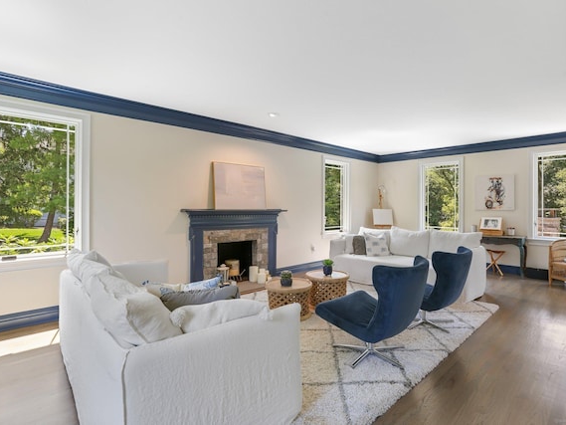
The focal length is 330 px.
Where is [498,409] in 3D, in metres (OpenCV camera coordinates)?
(1.36, 1.24, 2.03)

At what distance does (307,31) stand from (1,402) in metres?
3.31

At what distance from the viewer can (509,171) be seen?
5.98 meters

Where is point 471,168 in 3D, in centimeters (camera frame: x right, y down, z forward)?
(378, -88, 646)

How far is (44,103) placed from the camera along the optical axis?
3.54 meters

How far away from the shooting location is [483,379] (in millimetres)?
2379

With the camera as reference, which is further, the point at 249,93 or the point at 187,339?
the point at 249,93

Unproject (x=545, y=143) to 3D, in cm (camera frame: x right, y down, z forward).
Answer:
(454, -119, 556)

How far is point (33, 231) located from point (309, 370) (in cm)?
327

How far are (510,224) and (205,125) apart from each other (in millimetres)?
5701

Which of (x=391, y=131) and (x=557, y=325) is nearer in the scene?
(x=557, y=325)

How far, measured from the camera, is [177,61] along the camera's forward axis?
2.96 meters

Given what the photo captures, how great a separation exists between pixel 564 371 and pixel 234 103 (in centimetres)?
413

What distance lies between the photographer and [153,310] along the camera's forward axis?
1.51 m

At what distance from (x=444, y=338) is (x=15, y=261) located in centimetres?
437

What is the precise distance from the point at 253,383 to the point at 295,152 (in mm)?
4820

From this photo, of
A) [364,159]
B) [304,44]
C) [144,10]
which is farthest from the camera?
[364,159]

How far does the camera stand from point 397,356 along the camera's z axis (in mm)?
2699

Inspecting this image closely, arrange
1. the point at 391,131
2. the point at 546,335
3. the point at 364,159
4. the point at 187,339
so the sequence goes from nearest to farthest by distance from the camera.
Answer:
the point at 187,339 < the point at 546,335 < the point at 391,131 < the point at 364,159

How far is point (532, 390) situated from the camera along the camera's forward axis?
2.22 metres

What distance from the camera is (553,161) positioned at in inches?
221

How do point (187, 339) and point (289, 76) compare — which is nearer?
point (187, 339)

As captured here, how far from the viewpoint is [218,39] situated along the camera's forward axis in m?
2.57
